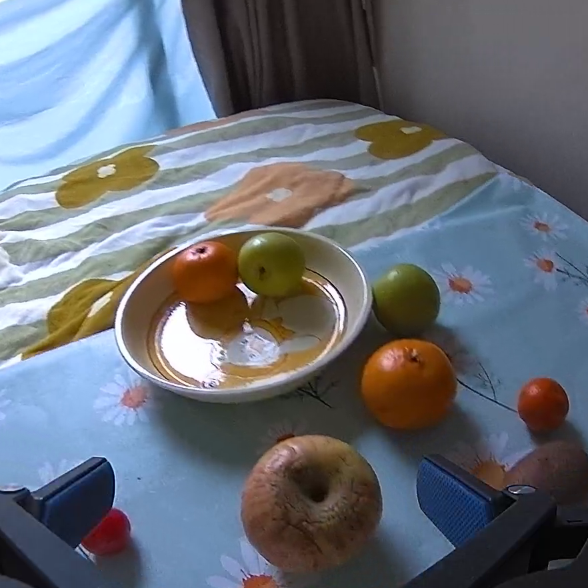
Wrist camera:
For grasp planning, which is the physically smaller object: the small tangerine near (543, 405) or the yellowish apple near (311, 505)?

the small tangerine

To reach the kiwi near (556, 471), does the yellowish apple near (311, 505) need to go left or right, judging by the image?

right

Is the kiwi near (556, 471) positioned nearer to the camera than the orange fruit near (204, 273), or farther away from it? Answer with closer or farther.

closer

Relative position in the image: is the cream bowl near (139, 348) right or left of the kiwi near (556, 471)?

left

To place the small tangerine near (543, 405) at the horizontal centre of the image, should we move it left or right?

left

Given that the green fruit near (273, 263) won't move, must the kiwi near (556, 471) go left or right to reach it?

left

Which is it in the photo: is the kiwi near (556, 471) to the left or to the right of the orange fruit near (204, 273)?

right

